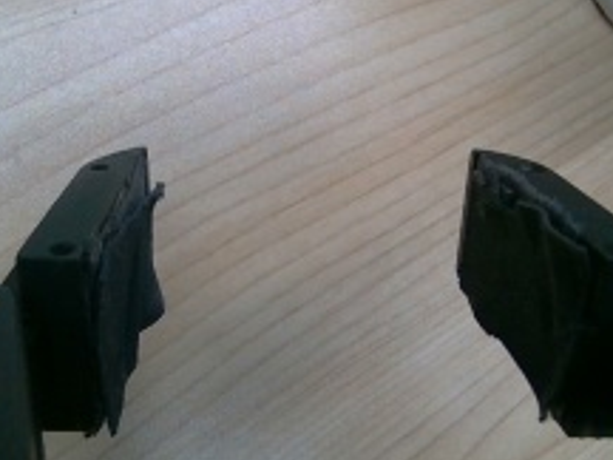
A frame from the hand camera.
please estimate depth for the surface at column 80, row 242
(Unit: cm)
7.2
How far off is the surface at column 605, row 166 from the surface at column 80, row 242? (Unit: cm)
16.0
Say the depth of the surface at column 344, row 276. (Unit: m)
0.142
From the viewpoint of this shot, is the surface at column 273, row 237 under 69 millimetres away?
No.
